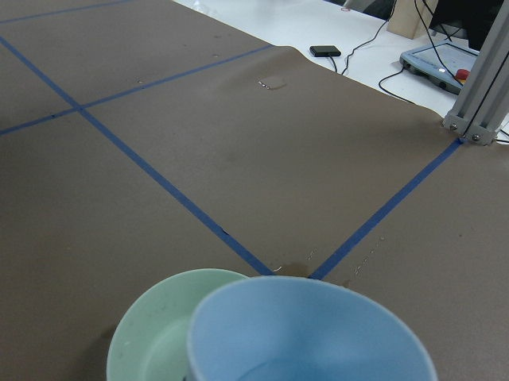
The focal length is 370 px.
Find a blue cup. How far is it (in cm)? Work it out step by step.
Pixel: (264, 329)
Edge pixels: (189, 328), (409, 328)
Size in pixels = 409 − 189 = 220 px
Physical size ≈ 10.1 cm
Distance from the camera = focal length × physical size / size in pixels = 370 × 10.1 / 220 = 17.0 cm
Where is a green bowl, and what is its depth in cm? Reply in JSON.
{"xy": [147, 347], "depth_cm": 26.6}
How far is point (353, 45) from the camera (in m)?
1.043
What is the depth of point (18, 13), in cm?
77.3
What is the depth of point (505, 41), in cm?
43.8
